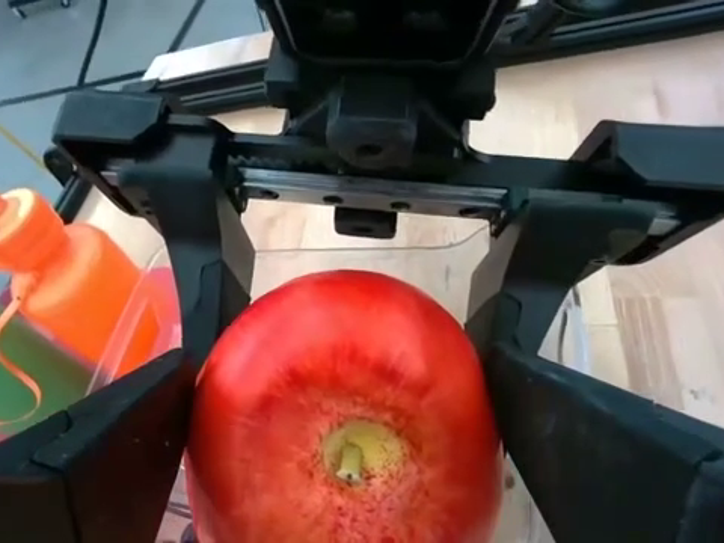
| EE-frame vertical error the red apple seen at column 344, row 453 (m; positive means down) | 0.005 |
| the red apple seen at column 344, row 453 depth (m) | 0.089 |
